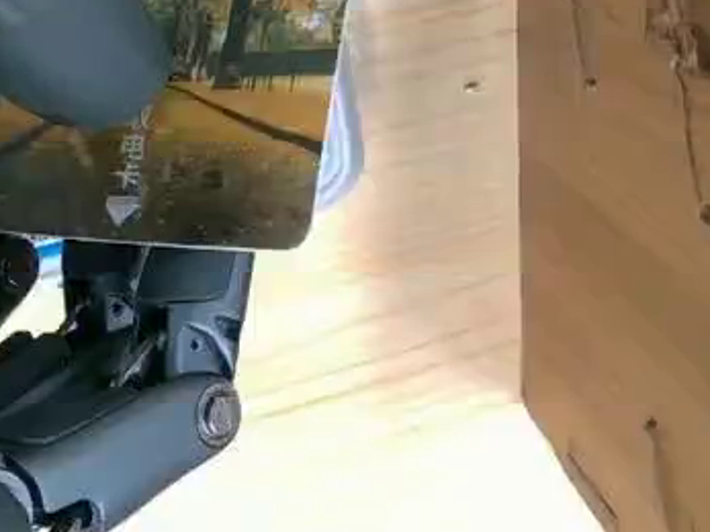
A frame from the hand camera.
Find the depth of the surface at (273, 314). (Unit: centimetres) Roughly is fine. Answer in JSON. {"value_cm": 24}
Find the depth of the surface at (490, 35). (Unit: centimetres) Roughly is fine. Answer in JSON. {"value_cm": 22}
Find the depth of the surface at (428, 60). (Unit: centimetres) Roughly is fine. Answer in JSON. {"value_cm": 22}
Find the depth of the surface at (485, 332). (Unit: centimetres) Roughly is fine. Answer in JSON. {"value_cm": 27}
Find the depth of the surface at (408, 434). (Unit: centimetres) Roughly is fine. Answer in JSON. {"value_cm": 28}
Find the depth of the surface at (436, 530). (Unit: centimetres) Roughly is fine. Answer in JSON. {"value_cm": 31}
